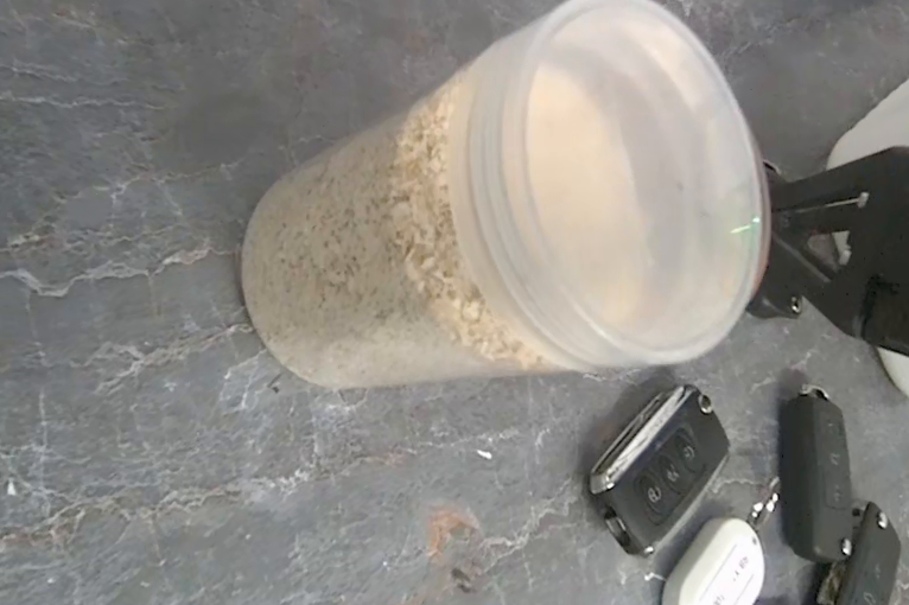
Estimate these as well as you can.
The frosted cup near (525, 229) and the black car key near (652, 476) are 182 millimetres apart.
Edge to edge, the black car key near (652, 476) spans 36 millimetres.
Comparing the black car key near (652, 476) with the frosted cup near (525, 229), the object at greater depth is the black car key.
